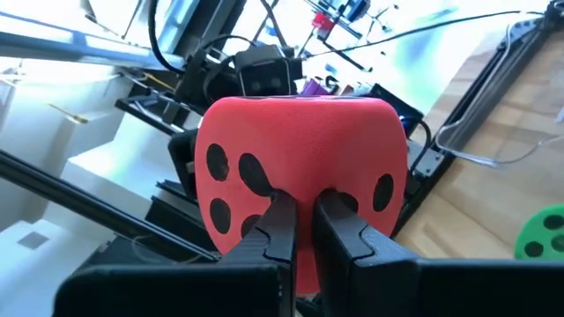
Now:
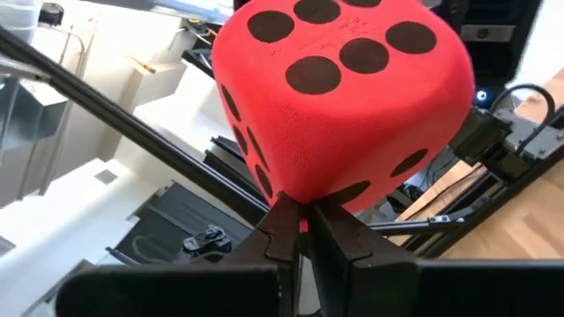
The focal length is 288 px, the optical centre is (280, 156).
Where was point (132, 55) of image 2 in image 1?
[60, 105]
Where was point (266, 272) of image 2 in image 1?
on the gripper
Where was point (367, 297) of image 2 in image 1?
on the gripper
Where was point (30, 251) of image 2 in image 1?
out of view
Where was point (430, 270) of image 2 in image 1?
on the gripper
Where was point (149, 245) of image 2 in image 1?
hidden
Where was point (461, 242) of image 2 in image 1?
hidden
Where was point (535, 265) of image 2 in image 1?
on the gripper
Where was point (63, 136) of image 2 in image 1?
out of view
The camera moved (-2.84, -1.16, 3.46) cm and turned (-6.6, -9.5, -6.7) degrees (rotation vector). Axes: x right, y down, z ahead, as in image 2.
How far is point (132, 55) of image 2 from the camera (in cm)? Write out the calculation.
In image 1: (60, 105)
Lens distortion: small
Corrected for the turn = (60, 105) rotated by (6.6, 9.5, 6.7) degrees = (131, 56)
Shift in x = 131 - 132 = -1 px, too small to triangulate
Depth ≈ 341.8 cm
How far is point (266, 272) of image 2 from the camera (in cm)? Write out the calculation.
In image 1: it moves with the camera, so can't triangulate
Depth ≈ 3.5 cm
